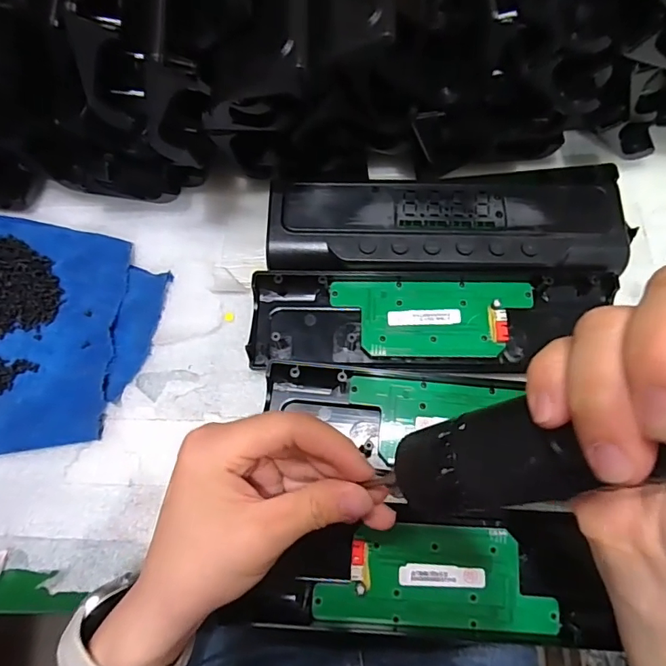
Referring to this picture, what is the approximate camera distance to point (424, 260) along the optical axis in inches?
13.04

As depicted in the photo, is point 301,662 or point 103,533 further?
point 301,662

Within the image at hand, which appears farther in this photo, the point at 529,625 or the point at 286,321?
the point at 286,321

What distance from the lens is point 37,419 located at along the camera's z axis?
323 millimetres

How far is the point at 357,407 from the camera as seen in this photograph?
1.061ft

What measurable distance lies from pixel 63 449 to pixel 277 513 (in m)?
0.181

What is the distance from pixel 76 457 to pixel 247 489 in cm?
16.2

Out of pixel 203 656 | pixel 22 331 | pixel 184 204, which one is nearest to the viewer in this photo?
pixel 22 331

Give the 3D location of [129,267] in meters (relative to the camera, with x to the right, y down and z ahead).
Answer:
(-0.150, -0.048, 0.358)

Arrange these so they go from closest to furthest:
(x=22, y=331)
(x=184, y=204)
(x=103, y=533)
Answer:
(x=103, y=533) → (x=22, y=331) → (x=184, y=204)

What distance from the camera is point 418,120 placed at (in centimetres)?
31.2

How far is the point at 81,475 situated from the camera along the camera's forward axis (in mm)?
316

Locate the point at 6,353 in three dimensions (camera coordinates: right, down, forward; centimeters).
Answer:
(-23.0, 1.4, 34.2)

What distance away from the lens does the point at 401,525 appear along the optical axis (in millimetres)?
290

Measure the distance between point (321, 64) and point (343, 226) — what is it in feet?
0.324

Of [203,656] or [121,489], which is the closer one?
[121,489]

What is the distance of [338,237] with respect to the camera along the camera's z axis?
332 mm

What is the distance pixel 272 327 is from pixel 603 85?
270 mm

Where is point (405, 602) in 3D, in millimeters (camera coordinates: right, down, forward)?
(42, 155, 280)

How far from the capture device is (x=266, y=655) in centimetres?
45.3

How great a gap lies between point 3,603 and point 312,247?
0.303 m

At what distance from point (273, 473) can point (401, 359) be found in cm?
12.9

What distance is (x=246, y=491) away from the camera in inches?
8.72
